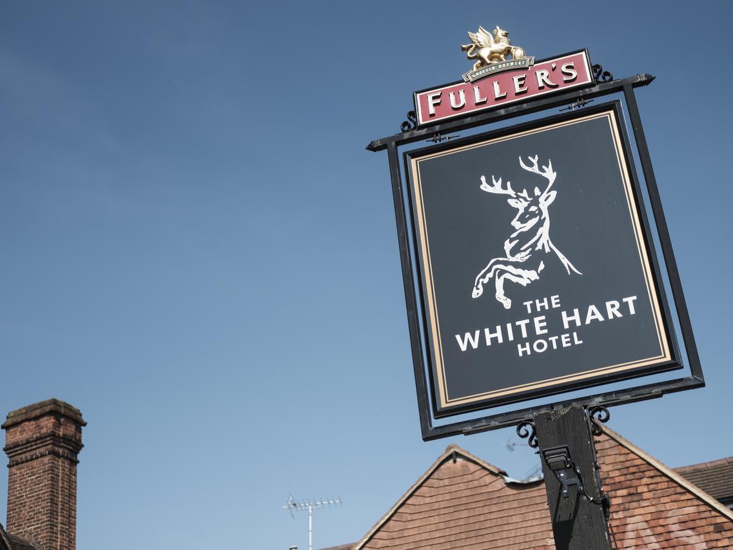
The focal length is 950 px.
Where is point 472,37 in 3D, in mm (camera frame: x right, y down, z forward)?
(1079, -2405, 9583)

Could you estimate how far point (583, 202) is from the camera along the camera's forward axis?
28.1 feet

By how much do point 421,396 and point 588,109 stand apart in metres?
3.18

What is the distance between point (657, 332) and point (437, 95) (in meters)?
3.30

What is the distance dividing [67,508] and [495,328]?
9.92m

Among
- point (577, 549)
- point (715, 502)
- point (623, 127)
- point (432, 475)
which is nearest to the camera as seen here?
point (577, 549)

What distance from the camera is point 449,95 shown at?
372 inches

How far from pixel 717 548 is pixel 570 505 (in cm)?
671

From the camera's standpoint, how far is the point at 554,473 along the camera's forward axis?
25.4 ft

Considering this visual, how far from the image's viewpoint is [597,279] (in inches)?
322

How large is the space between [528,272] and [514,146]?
1377 mm

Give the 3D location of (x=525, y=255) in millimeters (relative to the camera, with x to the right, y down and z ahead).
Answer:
(1414, -173, 8426)

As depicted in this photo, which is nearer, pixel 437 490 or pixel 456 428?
pixel 456 428

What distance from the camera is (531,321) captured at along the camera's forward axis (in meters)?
8.17

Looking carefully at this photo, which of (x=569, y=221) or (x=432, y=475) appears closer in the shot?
(x=569, y=221)

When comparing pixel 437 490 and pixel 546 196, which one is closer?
pixel 546 196

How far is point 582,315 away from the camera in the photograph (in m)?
8.08

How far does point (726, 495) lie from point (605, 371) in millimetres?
10054

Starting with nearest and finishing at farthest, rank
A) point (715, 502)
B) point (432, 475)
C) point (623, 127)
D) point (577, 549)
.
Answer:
point (577, 549)
point (623, 127)
point (715, 502)
point (432, 475)

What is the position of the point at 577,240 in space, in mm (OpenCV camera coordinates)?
(1871, -303, 8386)

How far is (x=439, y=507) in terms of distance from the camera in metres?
15.5

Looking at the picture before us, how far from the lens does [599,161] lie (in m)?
8.70

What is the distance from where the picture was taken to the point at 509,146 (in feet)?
29.6
